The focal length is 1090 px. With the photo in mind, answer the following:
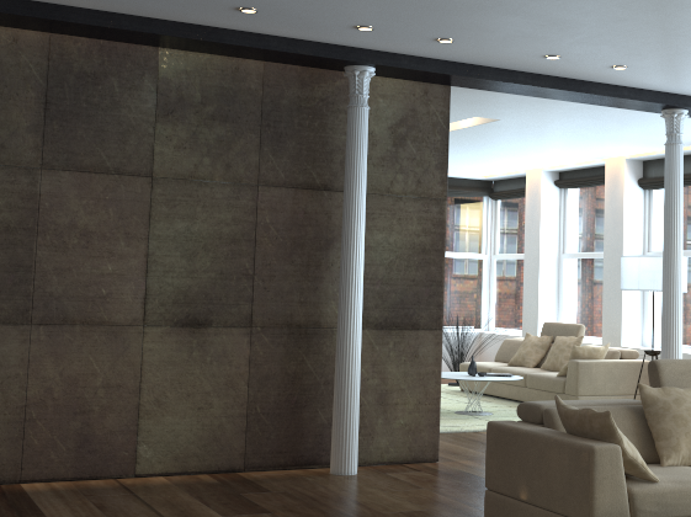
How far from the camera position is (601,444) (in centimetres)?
531

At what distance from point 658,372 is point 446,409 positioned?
5.64m

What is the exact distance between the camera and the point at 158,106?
7.54 metres

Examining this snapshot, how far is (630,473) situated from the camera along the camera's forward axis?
18.0 ft

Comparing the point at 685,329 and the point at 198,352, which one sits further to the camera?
the point at 685,329

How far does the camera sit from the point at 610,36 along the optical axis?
22.8 feet

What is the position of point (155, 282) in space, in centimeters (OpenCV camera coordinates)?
(-127, 16, 753)

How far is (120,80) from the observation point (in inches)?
293

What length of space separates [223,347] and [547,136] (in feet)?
17.4

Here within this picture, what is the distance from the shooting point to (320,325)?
26.3 feet

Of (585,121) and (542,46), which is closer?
(542,46)

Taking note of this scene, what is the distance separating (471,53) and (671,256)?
105 inches

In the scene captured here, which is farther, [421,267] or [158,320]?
[421,267]

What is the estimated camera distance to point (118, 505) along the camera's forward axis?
6584 millimetres

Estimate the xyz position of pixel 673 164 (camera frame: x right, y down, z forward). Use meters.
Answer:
(2.76, -0.79, 9.00)

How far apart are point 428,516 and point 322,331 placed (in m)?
1.96

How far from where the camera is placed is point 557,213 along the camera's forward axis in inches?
595

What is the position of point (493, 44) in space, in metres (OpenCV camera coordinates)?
(1.01, -1.46, 7.37)

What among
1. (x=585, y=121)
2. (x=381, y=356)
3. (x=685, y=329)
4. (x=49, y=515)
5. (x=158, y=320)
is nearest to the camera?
(x=49, y=515)

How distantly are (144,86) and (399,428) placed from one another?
3113mm

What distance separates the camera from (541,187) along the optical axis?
15020 mm

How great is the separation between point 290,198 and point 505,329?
8.92 metres

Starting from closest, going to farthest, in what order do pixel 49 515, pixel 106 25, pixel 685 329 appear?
1. pixel 49 515
2. pixel 106 25
3. pixel 685 329
